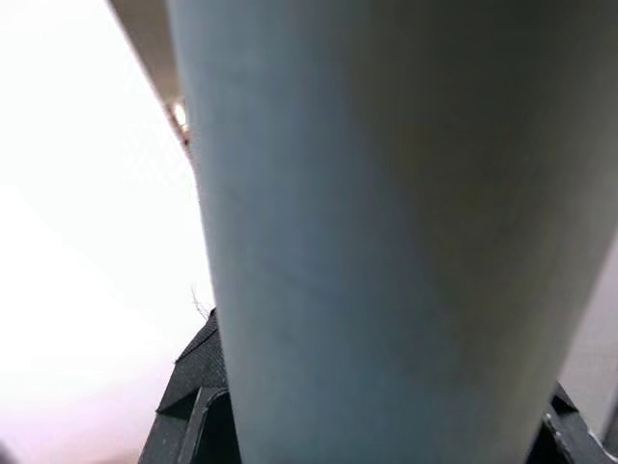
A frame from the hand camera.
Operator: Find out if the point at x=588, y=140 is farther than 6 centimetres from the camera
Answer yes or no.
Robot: No
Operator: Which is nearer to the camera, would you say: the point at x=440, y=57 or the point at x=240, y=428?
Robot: The point at x=440, y=57
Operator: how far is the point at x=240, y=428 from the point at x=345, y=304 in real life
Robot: 3.0 centimetres
